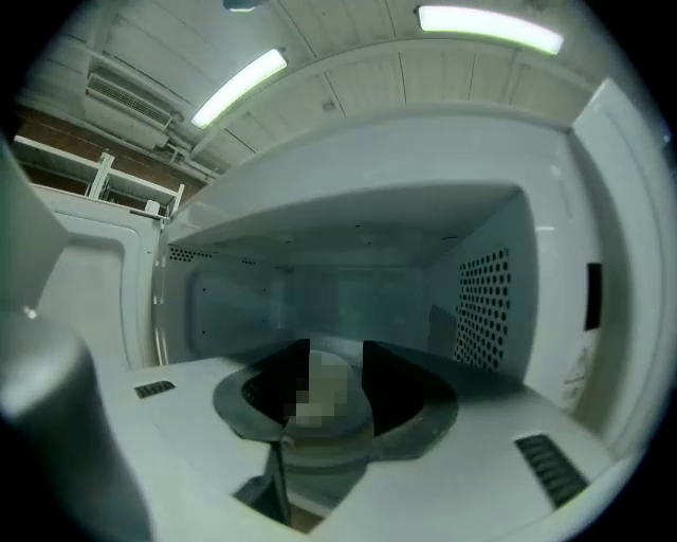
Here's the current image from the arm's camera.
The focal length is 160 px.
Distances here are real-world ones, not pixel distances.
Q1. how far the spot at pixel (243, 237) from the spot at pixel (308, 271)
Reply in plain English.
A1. The 3D distance between the spot at pixel (243, 237) and the spot at pixel (308, 271) comes to 23.7 centimetres.

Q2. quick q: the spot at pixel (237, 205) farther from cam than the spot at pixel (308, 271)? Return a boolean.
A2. False

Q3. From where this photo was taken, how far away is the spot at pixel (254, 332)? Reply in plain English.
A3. The depth of the spot at pixel (254, 332) is 27.8 centimetres.

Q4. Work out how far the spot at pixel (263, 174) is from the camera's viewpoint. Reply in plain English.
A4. The distance between the lens and the spot at pixel (263, 174) is 7.3 centimetres.

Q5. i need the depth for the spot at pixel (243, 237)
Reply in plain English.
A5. Measured from the camera, the spot at pixel (243, 237) is 12.4 centimetres away.

